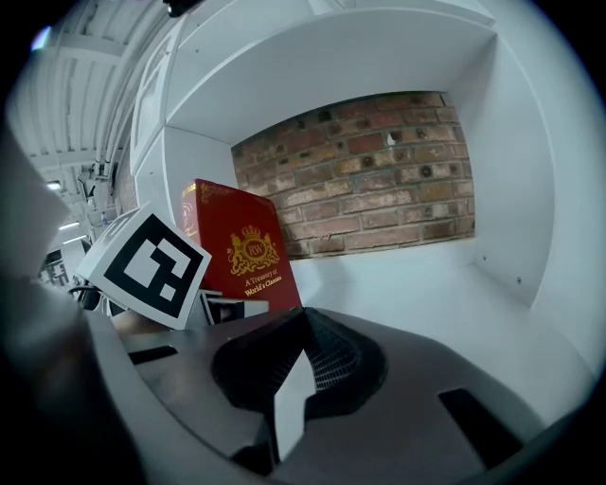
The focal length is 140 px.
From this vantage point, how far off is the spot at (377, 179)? 14.9 inches.
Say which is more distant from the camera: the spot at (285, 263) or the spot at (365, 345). The spot at (285, 263).
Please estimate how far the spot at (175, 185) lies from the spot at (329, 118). 18.0 inches.
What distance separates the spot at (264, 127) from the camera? 14.3 inches.
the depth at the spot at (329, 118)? 14.4 inches.
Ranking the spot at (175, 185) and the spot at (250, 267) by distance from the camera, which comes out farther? The spot at (175, 185).
